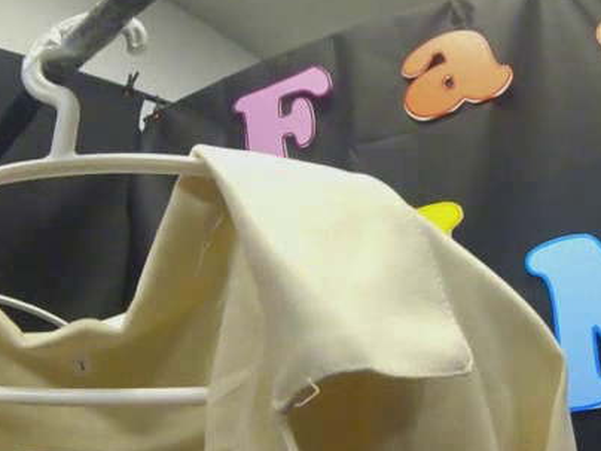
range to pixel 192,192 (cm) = 17.7
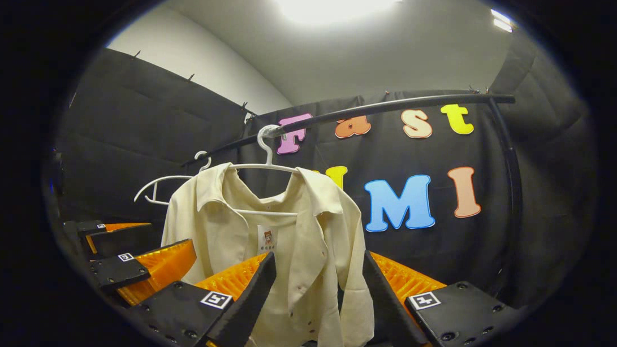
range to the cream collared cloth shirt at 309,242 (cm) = 29.3
